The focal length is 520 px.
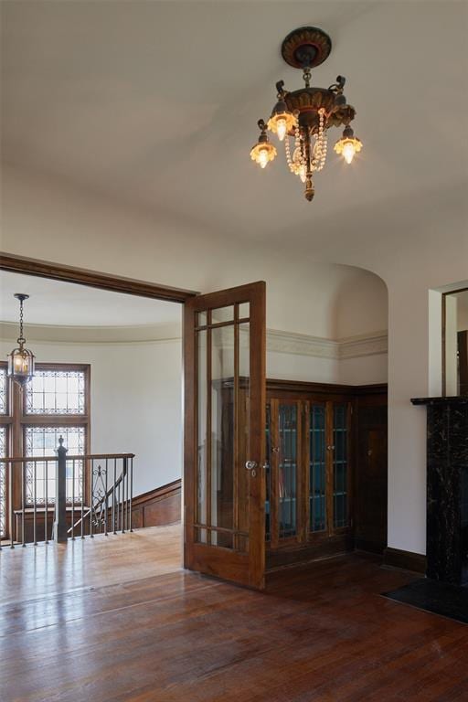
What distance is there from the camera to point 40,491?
8367 mm

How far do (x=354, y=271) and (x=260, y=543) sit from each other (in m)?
3.00

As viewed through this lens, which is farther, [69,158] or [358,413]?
[358,413]

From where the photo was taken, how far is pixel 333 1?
6.88 feet

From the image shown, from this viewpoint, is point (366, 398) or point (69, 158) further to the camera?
point (366, 398)

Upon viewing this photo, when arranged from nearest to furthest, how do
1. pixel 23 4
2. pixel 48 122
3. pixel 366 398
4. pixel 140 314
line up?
pixel 23 4 → pixel 48 122 → pixel 366 398 → pixel 140 314

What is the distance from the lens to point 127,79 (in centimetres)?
255

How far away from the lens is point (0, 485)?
801 centimetres

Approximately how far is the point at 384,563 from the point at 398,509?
0.49 m

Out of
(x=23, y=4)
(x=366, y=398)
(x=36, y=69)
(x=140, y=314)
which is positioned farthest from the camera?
(x=140, y=314)

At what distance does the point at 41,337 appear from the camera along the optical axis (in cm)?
848

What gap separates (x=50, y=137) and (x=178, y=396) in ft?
18.8

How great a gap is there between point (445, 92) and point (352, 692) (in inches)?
118

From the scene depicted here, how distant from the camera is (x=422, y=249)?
4.51 metres

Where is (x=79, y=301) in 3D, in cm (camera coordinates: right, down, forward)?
(-206, -67, 699)

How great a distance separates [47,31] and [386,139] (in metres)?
1.91

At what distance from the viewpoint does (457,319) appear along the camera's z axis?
4383 mm

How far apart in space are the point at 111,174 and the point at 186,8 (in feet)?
5.18

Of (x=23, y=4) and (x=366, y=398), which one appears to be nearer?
(x=23, y=4)

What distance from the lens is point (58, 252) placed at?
372 cm

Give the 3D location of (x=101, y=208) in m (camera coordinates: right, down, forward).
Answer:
(-1.00, -1.07, 3.94)

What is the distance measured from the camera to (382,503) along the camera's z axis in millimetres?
4910

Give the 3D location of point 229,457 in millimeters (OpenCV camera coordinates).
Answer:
(-33, 854, 4199)
